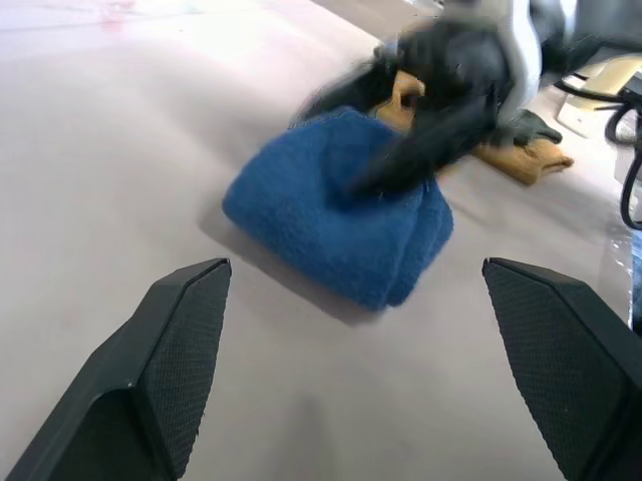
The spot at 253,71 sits 28.6 cm from the camera.
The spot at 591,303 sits 7.1 cm from the camera.
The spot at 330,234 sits 16.1 cm from the camera.
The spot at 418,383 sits 15.0 cm from the camera.
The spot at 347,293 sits 16.0 cm from the camera.
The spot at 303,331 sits 15.2 cm from the camera.
